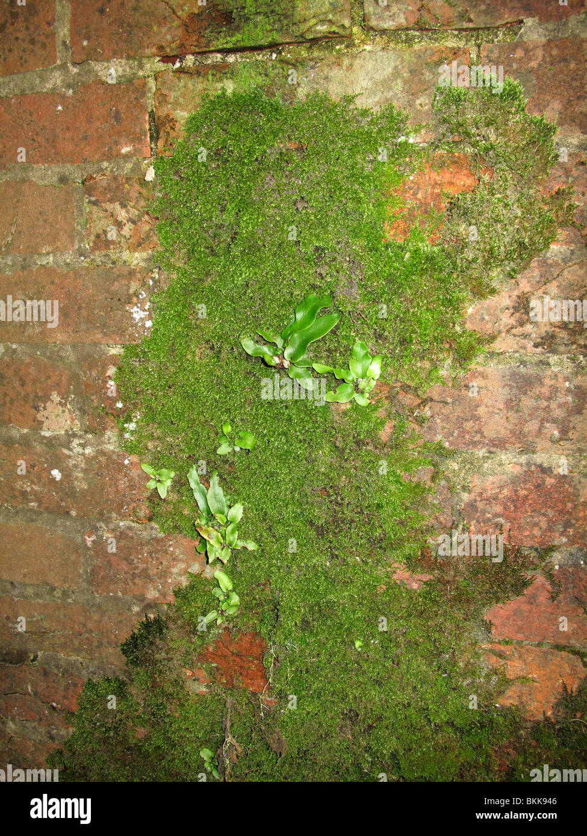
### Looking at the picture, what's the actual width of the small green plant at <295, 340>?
6.4 cm.

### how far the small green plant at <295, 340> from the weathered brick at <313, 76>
19.2 cm.

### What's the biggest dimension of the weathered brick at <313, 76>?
22.6 cm.

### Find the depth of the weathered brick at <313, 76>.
36.3 cm.

